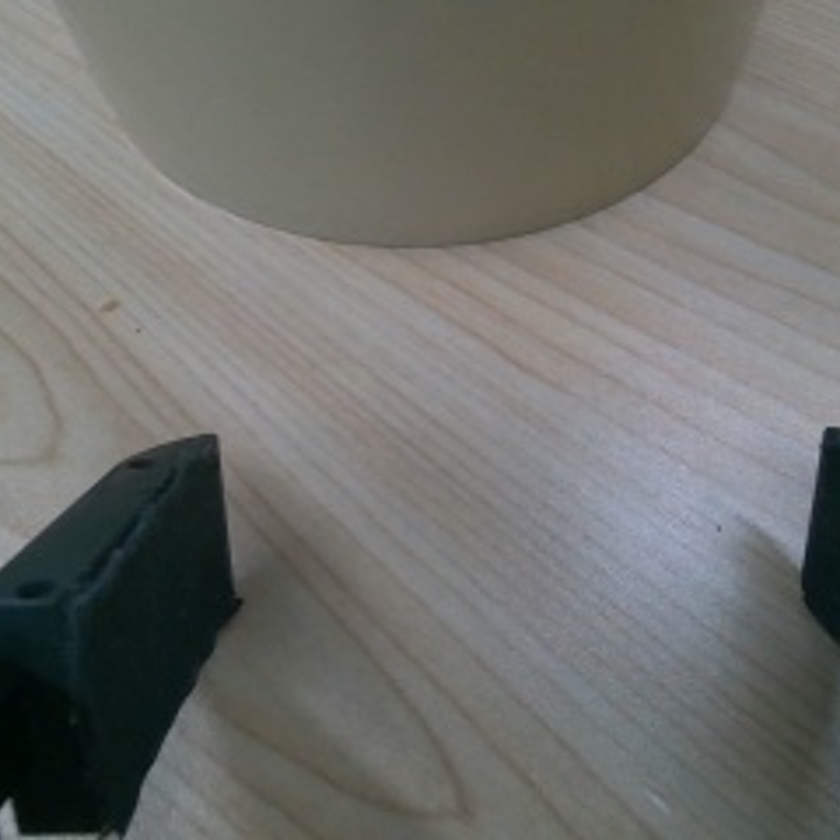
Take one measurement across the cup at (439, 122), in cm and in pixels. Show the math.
True size ≈ 10.7 cm
Endpoints: (120, 122), (712, 122)
Apparent size = 712 − 120 = 592 px
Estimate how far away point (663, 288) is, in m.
0.127
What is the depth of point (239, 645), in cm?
9.8
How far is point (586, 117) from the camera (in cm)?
11.7
